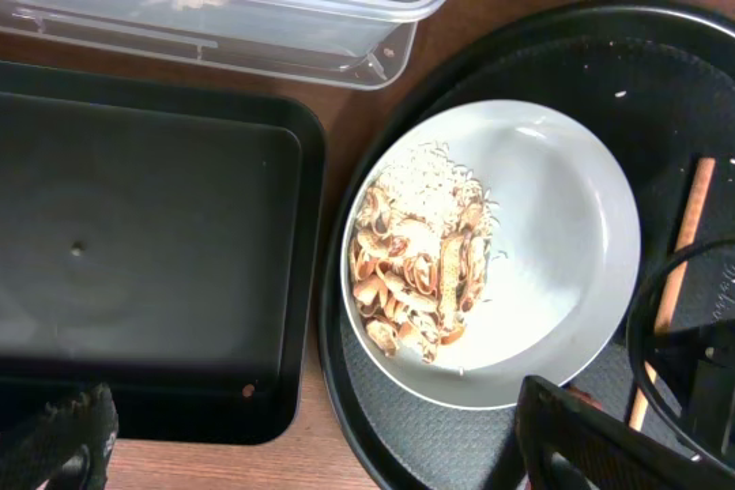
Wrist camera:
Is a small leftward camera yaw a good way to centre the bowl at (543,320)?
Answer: no
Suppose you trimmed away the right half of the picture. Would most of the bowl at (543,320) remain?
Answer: no
